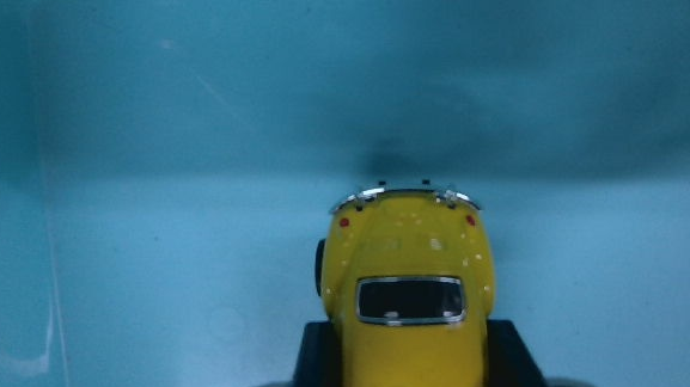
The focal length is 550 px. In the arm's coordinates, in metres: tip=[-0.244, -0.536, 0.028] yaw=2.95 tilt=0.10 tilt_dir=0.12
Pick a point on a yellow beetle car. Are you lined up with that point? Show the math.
Yellow beetle car: pixel (405, 275)
Going straight down, the gripper lands at: (409, 356)
Offset right in the image ≈ 0.000 m
Offset up in the image ≈ 0.033 m
Image right, in the arm's axes = (cos(yaw), sin(yaw)) = (cos(2.95), sin(2.95)) = (-0.982, 0.190)
Image up, in the arm's axes = (-sin(yaw), cos(yaw)) = (-0.190, -0.982)
Move = offset right × image right + offset up × image up = 0.000 × (-0.982, 0.190) + 0.033 × (-0.190, -0.982) = (-0.006, -0.032) m
New position = tip + move = (-0.244, -0.536) + (-0.006, -0.032) = (-0.250, -0.568) m
Length of the move = √((-0.006)² + (-0.032)²) = 0.033 m
Lined up (within 0.02 m)? 0.033 ≥ 0.02, so no
